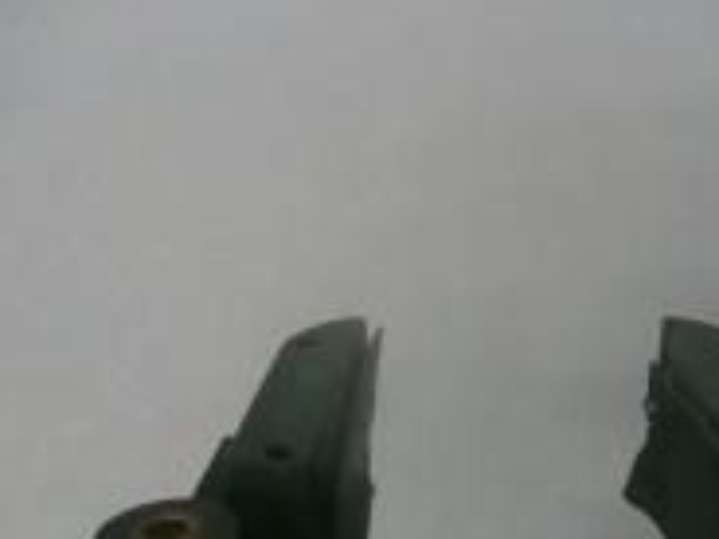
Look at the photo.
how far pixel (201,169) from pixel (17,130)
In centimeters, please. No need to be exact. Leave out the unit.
8

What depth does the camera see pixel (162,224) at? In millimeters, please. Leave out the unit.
216

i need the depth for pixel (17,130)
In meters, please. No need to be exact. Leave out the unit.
0.27

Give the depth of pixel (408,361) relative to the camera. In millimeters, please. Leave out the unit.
164

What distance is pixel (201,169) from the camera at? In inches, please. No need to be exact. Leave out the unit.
9

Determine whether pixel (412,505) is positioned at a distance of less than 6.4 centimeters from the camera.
No

